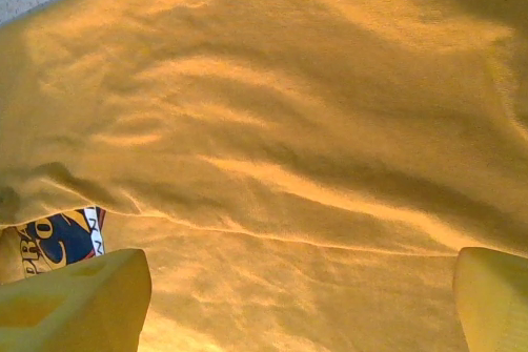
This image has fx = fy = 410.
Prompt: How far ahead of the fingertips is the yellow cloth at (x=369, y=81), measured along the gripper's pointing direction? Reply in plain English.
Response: Looks like 0.091 metres.

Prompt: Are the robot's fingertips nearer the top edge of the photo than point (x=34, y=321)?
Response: Yes.

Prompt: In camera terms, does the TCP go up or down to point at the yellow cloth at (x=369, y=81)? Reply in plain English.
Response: Nudge it up.

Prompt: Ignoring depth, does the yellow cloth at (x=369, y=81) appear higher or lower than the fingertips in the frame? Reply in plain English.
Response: In the frame, the yellow cloth at (x=369, y=81) appears higher than the fingertips.

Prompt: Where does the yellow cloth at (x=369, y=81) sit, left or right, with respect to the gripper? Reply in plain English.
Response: Right!

